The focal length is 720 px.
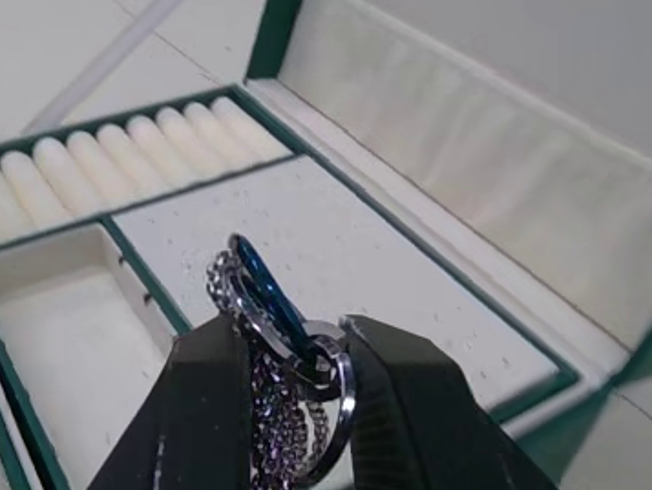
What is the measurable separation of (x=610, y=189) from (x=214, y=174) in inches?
6.04

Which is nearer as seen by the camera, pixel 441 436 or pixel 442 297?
pixel 441 436

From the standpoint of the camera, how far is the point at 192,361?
0.079m

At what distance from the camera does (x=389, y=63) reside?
33.8 cm

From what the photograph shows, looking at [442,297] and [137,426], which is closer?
[137,426]

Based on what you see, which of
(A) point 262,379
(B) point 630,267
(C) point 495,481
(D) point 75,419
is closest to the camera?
(C) point 495,481

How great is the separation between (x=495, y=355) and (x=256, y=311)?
5.85 inches

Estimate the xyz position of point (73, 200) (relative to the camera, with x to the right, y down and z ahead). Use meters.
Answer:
(-0.101, -0.018, 0.277)

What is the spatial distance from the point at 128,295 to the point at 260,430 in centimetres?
17.7

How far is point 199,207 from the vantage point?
0.277 m

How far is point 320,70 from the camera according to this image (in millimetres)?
361

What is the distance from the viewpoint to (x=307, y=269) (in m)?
0.255

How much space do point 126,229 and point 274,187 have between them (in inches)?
2.52

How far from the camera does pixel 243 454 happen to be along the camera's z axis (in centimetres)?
6.6

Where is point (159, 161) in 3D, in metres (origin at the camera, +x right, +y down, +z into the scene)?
(-0.074, -0.036, 0.310)

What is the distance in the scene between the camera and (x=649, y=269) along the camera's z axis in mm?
260

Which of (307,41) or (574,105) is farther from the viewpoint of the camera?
(307,41)

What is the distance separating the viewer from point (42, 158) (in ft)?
0.985

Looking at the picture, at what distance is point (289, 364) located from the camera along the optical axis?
93 millimetres

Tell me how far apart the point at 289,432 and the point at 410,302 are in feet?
0.522

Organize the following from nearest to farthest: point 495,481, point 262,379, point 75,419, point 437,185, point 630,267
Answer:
1. point 495,481
2. point 262,379
3. point 75,419
4. point 630,267
5. point 437,185

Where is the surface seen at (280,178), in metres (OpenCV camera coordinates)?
(-0.020, -0.027, 0.298)

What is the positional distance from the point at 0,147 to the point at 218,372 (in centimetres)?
26.4
